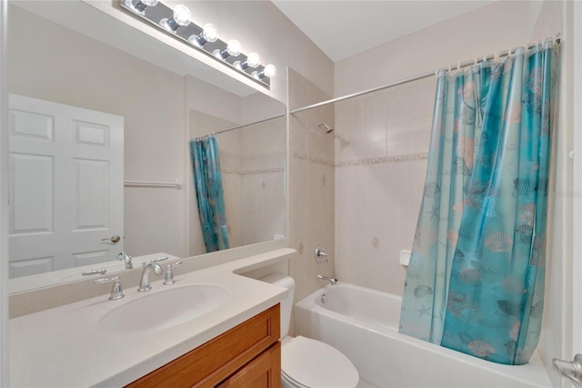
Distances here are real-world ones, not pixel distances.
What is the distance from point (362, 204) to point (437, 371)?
1295 mm

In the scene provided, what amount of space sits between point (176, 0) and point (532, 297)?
220 cm

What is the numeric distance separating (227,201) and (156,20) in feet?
3.12

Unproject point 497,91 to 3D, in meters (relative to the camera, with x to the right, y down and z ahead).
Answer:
(1.09, -0.54, 1.26)

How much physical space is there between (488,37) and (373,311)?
2301 millimetres

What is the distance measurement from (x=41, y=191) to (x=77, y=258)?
26 centimetres

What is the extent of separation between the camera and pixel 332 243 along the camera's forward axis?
2.35 m

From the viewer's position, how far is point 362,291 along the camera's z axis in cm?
216

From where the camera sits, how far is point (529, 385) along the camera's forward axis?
103cm

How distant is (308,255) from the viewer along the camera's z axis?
1.99m

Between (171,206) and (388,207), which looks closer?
(171,206)

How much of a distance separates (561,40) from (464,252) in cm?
104

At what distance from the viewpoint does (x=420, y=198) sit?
1937 mm

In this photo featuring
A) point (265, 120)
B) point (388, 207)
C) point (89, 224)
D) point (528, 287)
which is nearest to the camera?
point (89, 224)

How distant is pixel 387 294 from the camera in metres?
2.05

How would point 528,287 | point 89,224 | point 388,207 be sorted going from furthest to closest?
1. point 388,207
2. point 528,287
3. point 89,224

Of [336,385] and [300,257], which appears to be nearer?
[336,385]

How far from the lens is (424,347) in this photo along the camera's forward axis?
50.8 inches

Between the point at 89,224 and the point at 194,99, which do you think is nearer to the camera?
the point at 89,224

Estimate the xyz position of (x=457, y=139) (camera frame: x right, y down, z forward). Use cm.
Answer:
(97, -31, 138)

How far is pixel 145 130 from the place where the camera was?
107 centimetres

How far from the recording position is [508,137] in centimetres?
117

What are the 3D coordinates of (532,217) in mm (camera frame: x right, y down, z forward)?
(1118, 107, 1102)
